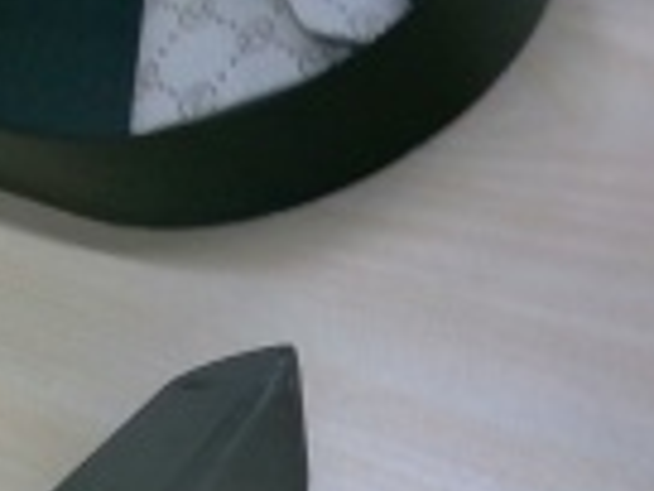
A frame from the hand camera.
the half-cropped tray located at 300,161 distance from pixel 31,363 (mm) = 68
straight-line distance pixel 339,170 to pixel 632,214 (mm) = 63
the half-cropped tray located at 300,161 camera range (mm) = 222
